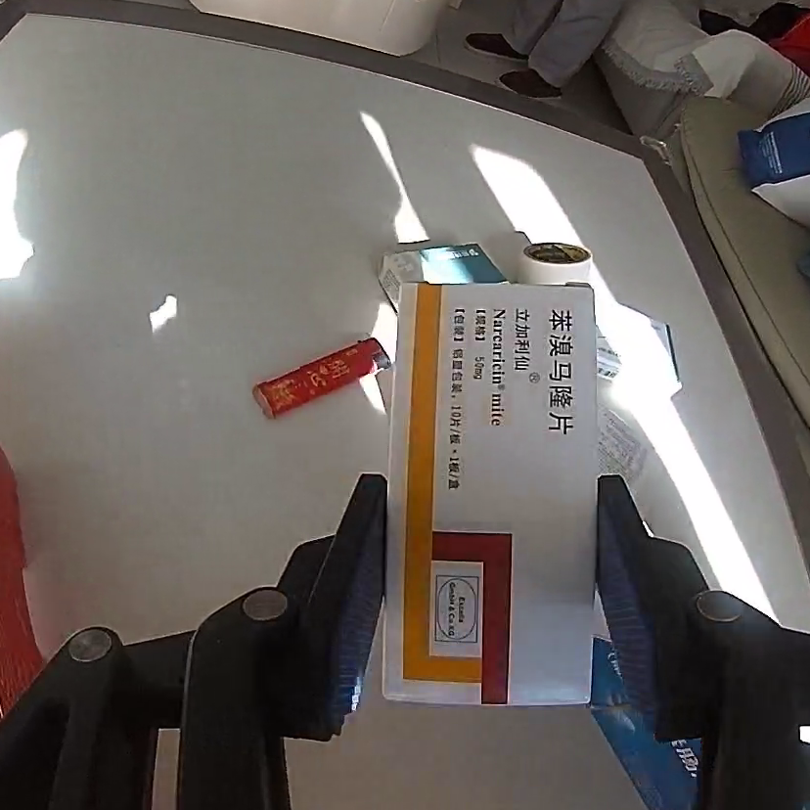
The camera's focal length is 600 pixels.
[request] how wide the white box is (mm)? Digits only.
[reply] 40
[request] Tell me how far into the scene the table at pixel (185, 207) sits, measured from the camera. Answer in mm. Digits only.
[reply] 327
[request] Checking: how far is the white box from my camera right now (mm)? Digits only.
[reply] 114
